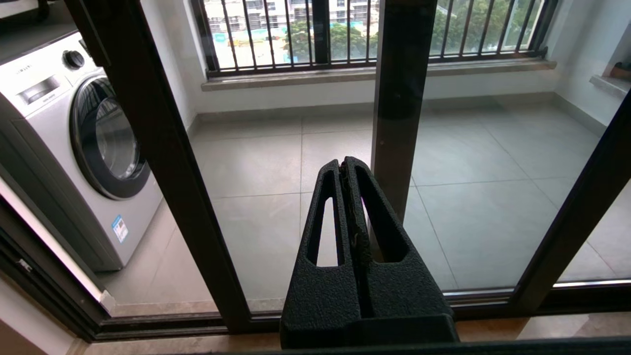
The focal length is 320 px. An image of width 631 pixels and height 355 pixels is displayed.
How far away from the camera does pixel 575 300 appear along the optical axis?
3.449ft

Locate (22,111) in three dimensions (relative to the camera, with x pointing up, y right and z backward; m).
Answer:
(0.186, -0.810, -0.873)

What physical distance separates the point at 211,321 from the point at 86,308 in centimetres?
42.9

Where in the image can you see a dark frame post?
(399, 99)

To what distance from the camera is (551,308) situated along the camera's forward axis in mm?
1080

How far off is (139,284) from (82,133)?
647 millimetres

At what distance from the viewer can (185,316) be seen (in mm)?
1193

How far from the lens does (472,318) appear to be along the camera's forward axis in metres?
1.074

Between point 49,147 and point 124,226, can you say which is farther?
point 124,226

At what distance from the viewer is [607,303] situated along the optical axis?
1.048 meters

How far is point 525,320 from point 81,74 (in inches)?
68.21

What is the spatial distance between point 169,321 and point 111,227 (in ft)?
1.419

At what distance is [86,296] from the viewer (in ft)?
3.624

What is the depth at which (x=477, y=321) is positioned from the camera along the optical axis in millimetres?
1078

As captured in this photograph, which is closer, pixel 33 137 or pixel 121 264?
pixel 33 137

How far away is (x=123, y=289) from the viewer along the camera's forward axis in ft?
4.287

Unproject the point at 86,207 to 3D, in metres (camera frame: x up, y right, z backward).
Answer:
(-0.103, -0.826, -1.135)
